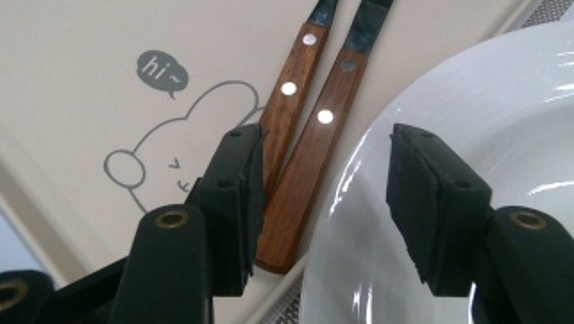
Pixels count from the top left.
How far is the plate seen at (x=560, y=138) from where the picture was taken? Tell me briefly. I'd say 13.4cm.
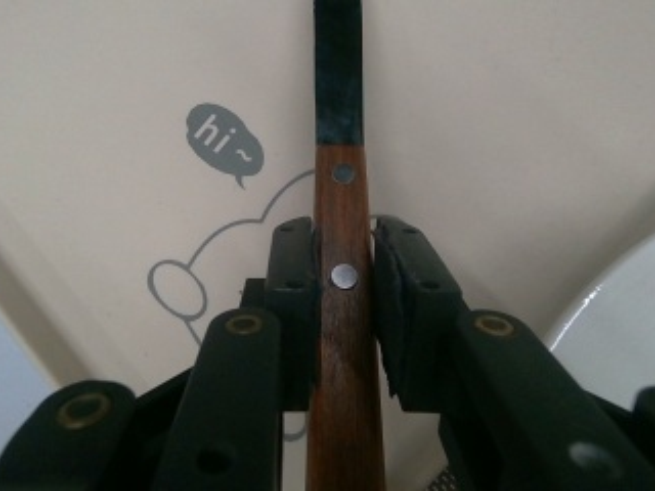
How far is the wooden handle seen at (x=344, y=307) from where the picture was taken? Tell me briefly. I'd say 9.4cm.
